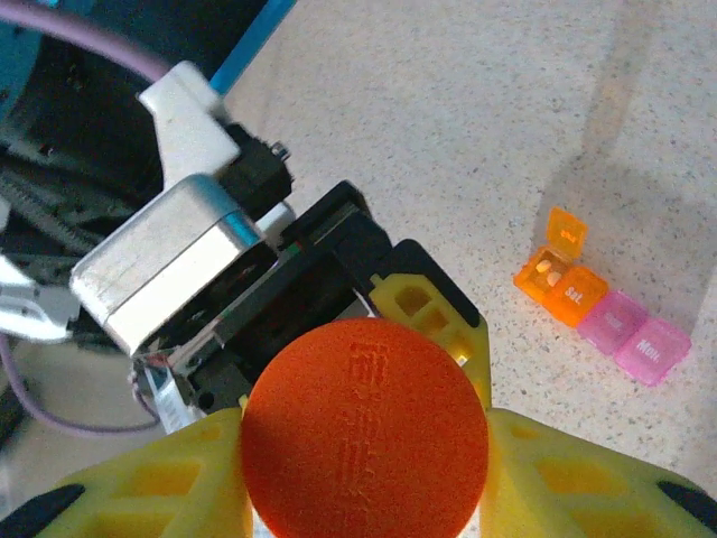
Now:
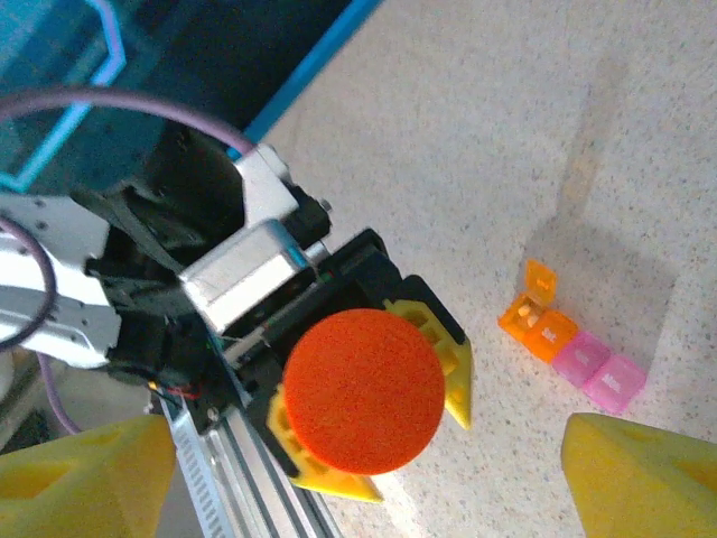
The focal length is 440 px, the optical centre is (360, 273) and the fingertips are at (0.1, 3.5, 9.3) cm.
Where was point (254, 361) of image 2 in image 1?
[208, 366]
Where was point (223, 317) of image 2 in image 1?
[138, 330]
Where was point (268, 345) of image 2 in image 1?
[222, 346]
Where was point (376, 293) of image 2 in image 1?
[361, 267]
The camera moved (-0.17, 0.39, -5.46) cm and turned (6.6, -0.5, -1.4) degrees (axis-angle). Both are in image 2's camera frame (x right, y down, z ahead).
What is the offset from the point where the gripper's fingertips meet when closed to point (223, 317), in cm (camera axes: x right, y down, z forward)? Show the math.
Match in image 1: (138, 330)
Lens distortion: small
Without the rotation = (138, 330) rotated by (-6.6, 0.5, 1.4) degrees = (136, 377)
Disparity in x = 136 - 223 = -87 px
Pixels from centre = 136 - 360 = -224 px
Depth = (focal length · move right - pixels from centre · move ahead) / disparity = (440 · (-0.17) - (-224) · (-5.46)) / (-87) = (-74.8 - 1223.04) / (-87) = -1297.84 / (-87) = 14.9 cm
Right of the camera = (x - centre x) · depth / focal length = (223 - 360) · 14.9 / 440 = -4.6 cm
Down from the camera = (y - centre y) · depth / focal length = (317 - 273) · 14.9 / 440 = 1.5 cm
Offset = (right, down, depth) - fingertips = (-4.6, 1.5, 14.9) - (0.1, 3.5, 9.3) = (-4.7, -2.0, 5.6) cm
Is that point where the fingertips would close? no
